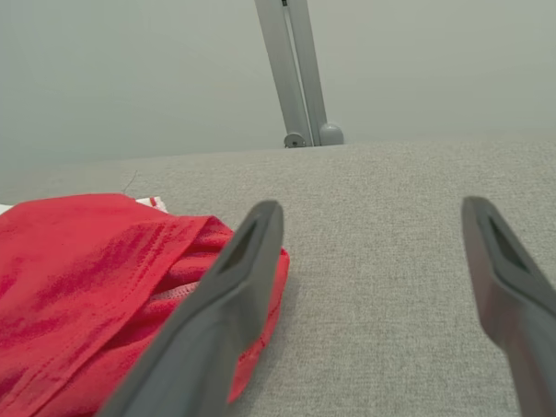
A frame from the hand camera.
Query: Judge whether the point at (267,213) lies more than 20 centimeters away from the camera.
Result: No
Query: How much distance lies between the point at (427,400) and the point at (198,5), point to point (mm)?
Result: Just about 637 millimeters.
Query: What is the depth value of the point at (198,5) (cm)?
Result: The camera is 67.8 centimeters from the point at (198,5).
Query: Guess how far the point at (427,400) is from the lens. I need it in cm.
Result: About 20.9 centimeters.
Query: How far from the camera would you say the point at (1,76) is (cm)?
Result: The point at (1,76) sits about 83.9 centimeters away.
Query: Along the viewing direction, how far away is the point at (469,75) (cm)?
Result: 64.8 centimeters, roughly.
